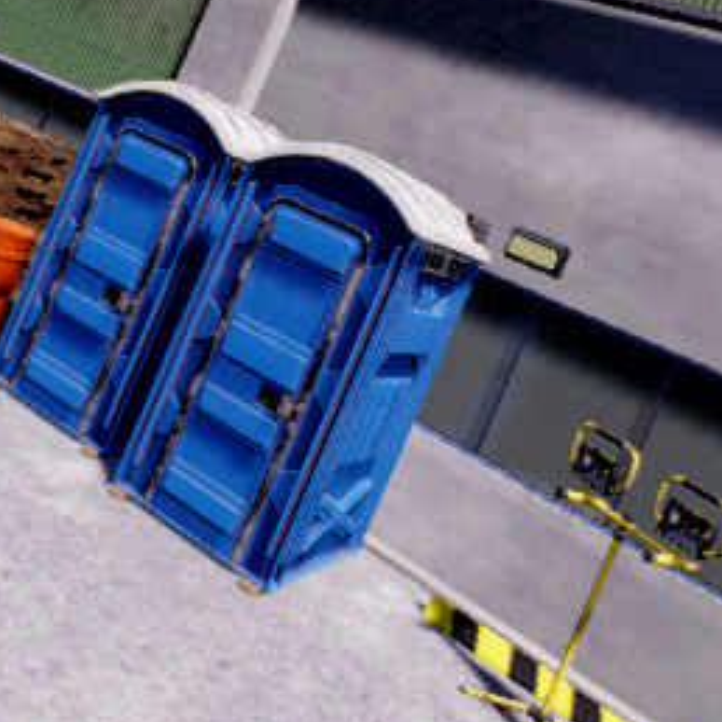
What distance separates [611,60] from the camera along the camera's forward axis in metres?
7.39

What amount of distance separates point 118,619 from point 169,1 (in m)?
7.01

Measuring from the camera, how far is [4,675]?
14.6 ft

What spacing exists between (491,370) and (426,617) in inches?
79.9

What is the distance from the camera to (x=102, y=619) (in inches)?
206

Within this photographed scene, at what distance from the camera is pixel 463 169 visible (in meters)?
7.95

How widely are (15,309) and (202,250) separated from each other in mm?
1814

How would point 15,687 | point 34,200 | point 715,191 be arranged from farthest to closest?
point 34,200
point 715,191
point 15,687

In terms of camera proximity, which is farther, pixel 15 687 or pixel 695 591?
pixel 695 591

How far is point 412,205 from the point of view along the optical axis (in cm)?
594

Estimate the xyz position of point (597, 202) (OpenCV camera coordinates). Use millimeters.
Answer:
(1943, -1355, 7440)

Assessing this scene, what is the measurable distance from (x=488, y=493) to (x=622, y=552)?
43.0 inches

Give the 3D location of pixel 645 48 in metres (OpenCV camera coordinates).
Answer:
(2.37, -2.63, 7.28)

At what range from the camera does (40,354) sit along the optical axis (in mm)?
7483

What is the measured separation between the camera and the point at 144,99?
7180 millimetres

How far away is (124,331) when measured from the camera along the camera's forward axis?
7.15 meters

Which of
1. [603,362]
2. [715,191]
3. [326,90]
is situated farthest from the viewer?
[326,90]

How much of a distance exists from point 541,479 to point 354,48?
14.2 feet

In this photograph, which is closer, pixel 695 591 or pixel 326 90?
pixel 695 591

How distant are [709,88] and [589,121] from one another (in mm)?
959

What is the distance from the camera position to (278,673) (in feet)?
18.4

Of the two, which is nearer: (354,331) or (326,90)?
(354,331)

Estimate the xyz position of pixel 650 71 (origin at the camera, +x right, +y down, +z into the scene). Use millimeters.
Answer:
(2393, -2427, 7257)
